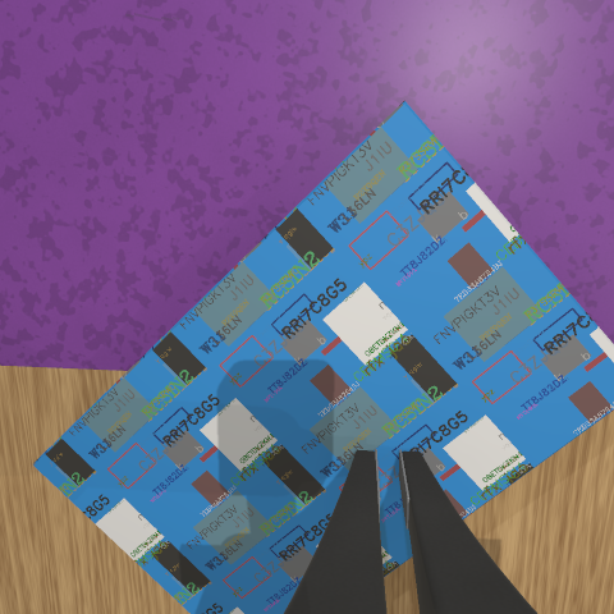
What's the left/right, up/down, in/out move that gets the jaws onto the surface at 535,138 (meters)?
0.049 m to the right, 0.105 m up and 0.025 m forward.
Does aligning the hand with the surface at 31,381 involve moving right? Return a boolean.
False
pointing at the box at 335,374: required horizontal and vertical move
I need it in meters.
0.017 m to the left and 0.030 m up.
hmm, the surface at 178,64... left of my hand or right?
Left.
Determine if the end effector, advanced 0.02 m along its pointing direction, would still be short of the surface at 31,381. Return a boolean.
True
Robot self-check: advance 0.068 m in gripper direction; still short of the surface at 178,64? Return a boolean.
False
